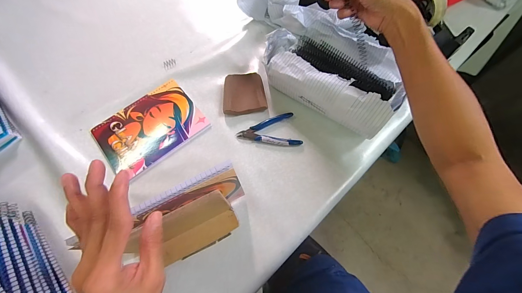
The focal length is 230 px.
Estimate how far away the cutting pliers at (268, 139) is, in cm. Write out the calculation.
Opposite edges: (236, 135), (293, 115)
Real size across the line of sight ≈ 11.9 cm
Apparent size = sqrt((293 - 236)^2 + (135 - 115)^2) = 60 px
Distance from the camera = focal length * real size / apparent size = 230 * 11.9 / 60 = 45.6 cm
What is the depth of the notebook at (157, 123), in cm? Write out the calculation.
Opposite edges: (105, 157), (191, 100)
Real size across the line of sight ≈ 21.1 cm
Apparent size = sqrt((191 - 105)^2 + (157 - 100)^2) = 103 px
Distance from the camera = focal length * real size / apparent size = 230 * 21.1 / 103 = 47.1 cm
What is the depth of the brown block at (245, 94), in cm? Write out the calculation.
Opposite edges: (223, 95), (265, 95)
Real size across the line of sight ≈ 9.1 cm
Apparent size = 265 - 223 = 42 px
Distance from the camera = focal length * real size / apparent size = 230 * 9.1 / 42 = 49.8 cm
